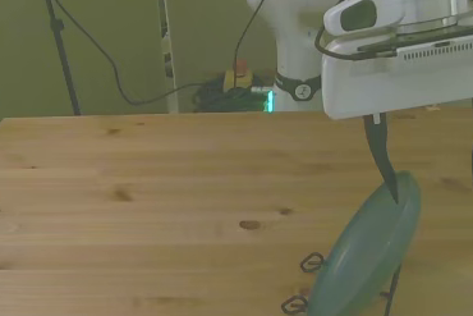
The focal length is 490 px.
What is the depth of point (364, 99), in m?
0.46
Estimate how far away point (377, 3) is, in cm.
42.0
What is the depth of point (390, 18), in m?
0.42
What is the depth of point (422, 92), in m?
0.46
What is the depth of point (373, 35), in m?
0.44
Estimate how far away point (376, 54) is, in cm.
45.3
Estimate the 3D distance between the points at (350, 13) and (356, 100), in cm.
8.2
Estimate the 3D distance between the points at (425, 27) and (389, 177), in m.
0.15
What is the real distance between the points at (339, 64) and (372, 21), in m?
0.05
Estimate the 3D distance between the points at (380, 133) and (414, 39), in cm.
9.6
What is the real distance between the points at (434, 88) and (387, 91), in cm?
4.1
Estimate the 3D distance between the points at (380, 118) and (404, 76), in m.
0.05
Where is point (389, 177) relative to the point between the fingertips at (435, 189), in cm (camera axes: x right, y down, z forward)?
-4.9, -1.3, -0.9
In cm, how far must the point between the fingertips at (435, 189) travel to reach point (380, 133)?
8.7
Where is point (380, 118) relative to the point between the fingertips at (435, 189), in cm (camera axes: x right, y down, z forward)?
-6.4, -7.1, -2.6
